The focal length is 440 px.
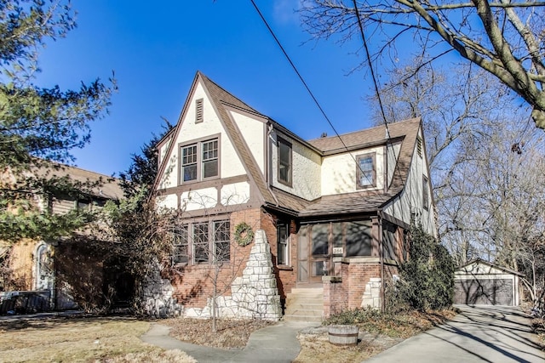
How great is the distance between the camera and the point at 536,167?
19656 millimetres

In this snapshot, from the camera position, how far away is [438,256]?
58.0 ft

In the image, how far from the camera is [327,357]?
8.23 metres

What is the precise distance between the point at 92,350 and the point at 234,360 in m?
2.90

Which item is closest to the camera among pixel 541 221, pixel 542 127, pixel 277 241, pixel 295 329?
pixel 542 127

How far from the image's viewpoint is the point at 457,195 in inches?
1045

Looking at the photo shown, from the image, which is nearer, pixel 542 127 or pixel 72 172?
pixel 542 127

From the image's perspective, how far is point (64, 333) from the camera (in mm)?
10812

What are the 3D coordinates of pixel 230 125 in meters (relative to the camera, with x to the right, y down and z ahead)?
(-1.45, -1.94, 15.03)

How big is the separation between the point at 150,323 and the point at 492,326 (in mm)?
9987

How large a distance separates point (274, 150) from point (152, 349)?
7.96 meters

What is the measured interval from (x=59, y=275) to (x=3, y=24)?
9487 mm

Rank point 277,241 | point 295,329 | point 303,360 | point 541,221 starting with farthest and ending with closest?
point 541,221 → point 277,241 → point 295,329 → point 303,360

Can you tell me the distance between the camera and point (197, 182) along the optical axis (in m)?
15.2

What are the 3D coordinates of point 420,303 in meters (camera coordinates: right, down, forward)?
(4.91, 4.08, 14.48)

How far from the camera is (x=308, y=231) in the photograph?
50.4 feet

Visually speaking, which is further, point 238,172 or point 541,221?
point 541,221

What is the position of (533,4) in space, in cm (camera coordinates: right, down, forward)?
(324, -220, 541)

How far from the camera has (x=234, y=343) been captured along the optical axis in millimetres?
9508

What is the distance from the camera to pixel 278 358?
8.20 m

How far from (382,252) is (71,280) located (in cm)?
1105

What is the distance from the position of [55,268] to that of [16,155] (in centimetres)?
759

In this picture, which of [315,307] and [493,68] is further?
[315,307]
